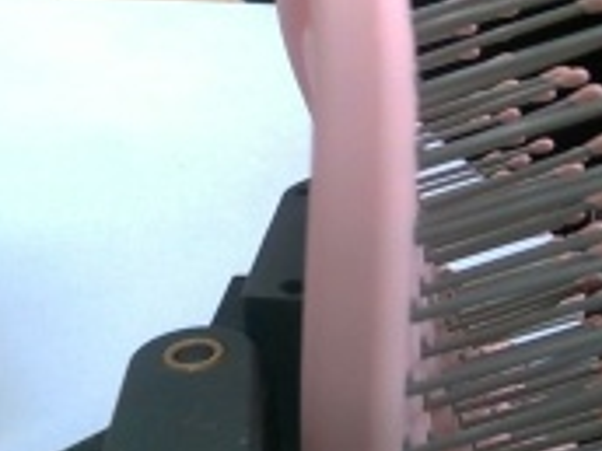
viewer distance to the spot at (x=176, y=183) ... 35.5 cm.
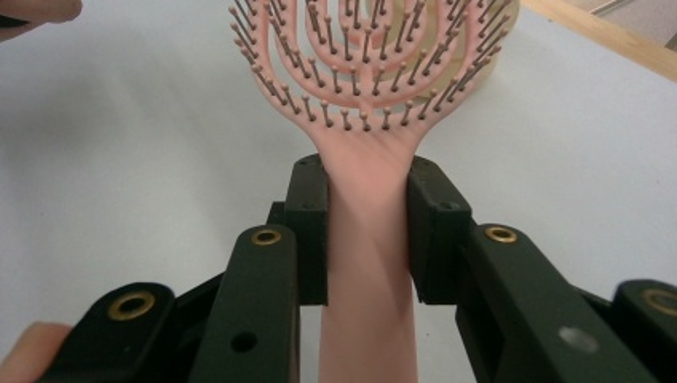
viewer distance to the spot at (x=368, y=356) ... 9.0 cm.
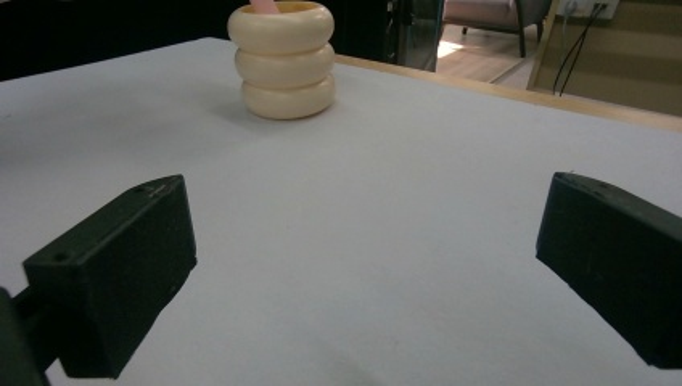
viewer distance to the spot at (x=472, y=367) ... 14.9 cm.
